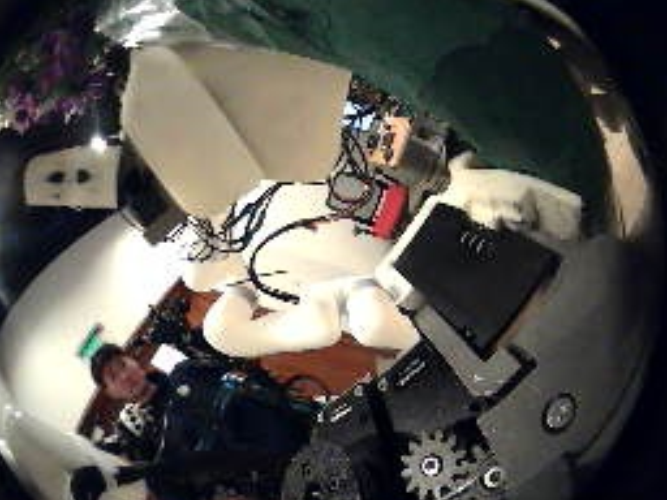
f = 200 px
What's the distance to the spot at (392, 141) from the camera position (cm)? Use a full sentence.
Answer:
The spot at (392, 141) appears at a camera distance of 135.0 cm.
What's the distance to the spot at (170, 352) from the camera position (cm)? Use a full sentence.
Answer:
The spot at (170, 352) appears at a camera distance of 105.0 cm.
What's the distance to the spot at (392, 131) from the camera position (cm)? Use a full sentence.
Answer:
The spot at (392, 131) appears at a camera distance of 139.4 cm.
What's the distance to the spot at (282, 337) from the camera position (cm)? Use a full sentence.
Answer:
The spot at (282, 337) appears at a camera distance of 34.3 cm.
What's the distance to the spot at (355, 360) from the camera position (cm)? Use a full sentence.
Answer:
The spot at (355, 360) appears at a camera distance of 182.0 cm.
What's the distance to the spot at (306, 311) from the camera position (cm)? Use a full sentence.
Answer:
The spot at (306, 311) appears at a camera distance of 36.7 cm.
